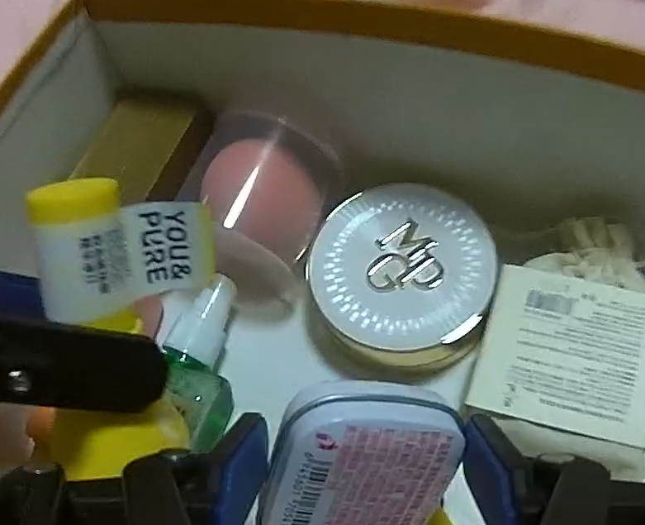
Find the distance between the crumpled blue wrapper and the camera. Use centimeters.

not in this picture

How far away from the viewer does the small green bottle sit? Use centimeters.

24.5

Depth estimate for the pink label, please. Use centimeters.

13.7

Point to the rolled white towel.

no rolled white towel in this image

